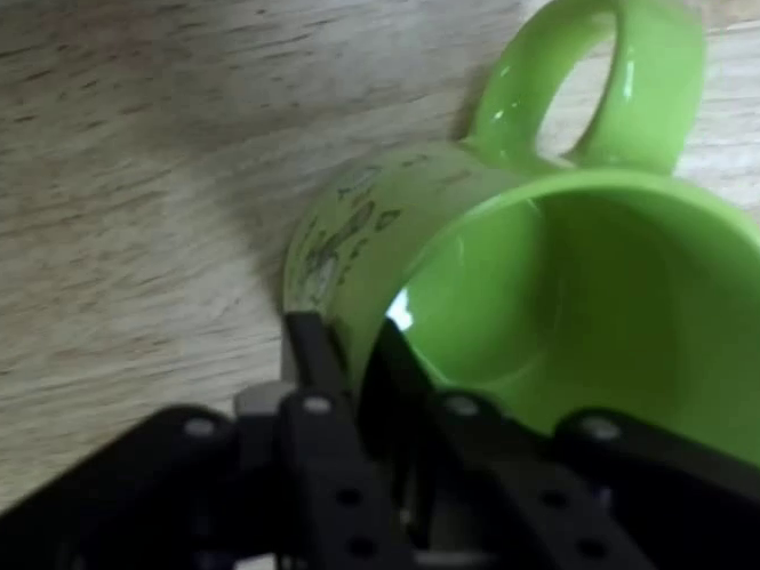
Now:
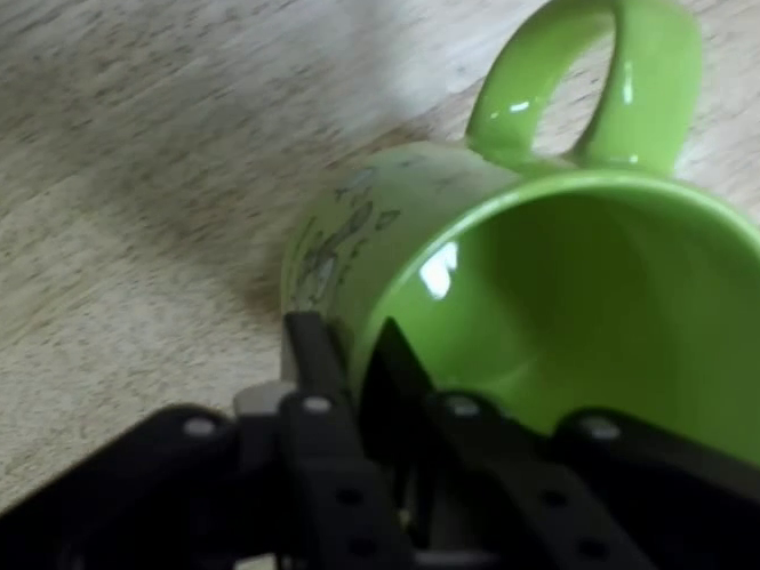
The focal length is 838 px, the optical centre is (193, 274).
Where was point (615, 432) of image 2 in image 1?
on the gripper
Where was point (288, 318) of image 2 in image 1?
on the gripper
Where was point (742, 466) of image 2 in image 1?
on the gripper
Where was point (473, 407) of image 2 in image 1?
on the gripper
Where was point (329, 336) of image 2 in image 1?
on the gripper
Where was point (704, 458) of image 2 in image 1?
on the gripper
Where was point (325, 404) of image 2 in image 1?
on the gripper
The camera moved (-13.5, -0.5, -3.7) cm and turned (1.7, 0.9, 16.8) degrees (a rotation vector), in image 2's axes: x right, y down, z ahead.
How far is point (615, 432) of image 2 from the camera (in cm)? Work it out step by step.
In image 1: it moves with the camera, so can't triangulate
Depth by eye: about 11.9 cm
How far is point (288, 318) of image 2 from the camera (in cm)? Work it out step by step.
In image 1: it moves with the camera, so can't triangulate
Depth by eye: about 16.9 cm
